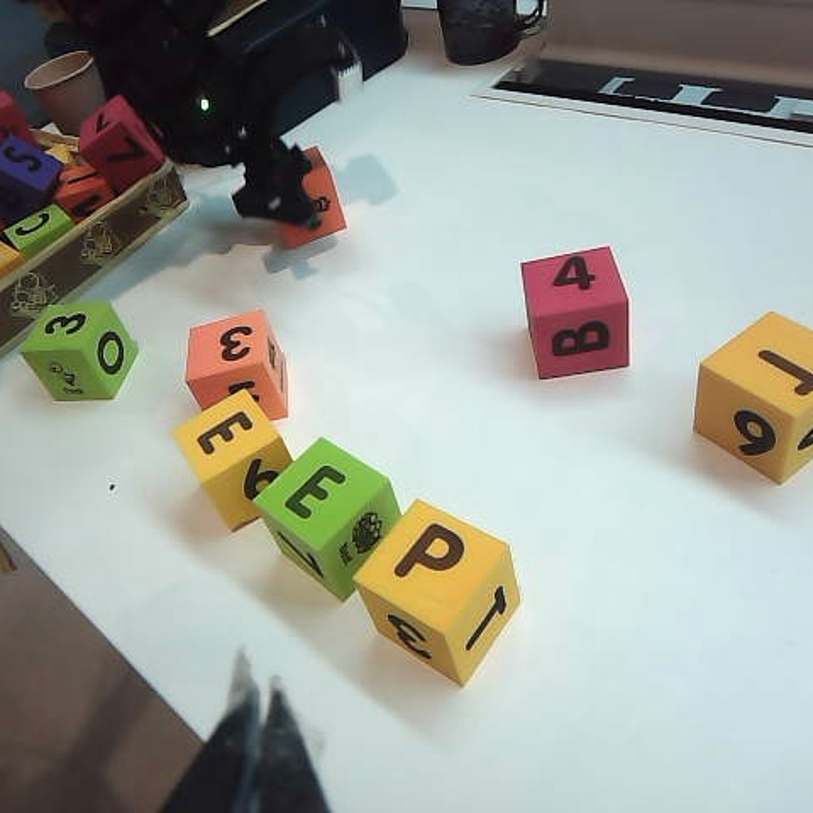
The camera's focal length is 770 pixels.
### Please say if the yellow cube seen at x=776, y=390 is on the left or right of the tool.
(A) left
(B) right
B

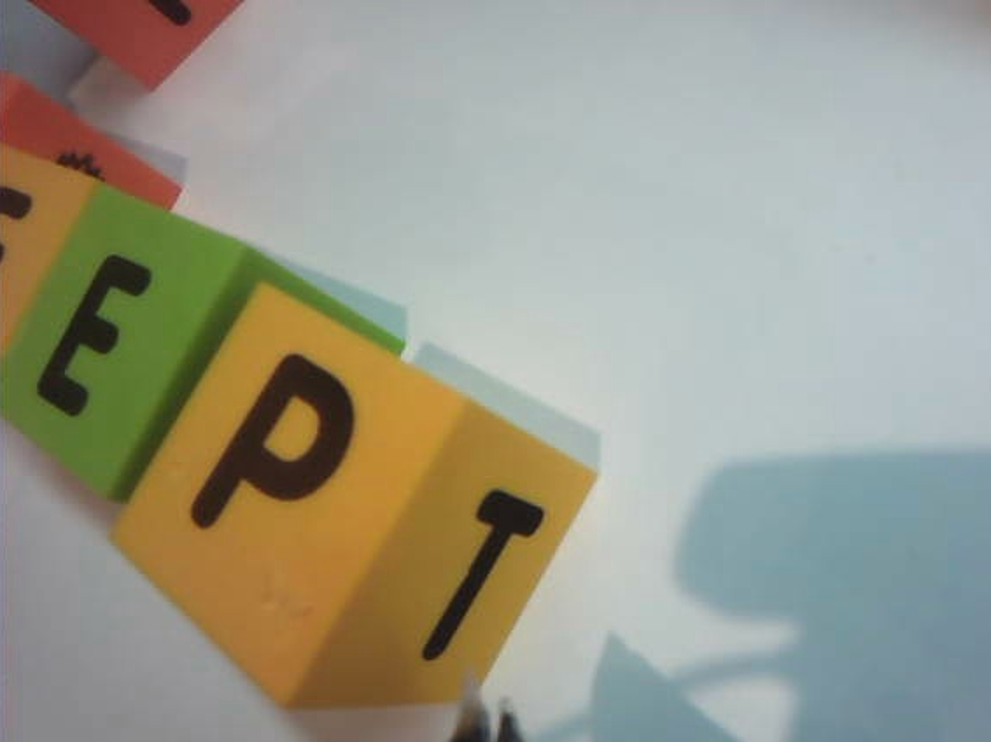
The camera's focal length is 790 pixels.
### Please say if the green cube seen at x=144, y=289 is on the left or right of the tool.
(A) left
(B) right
A

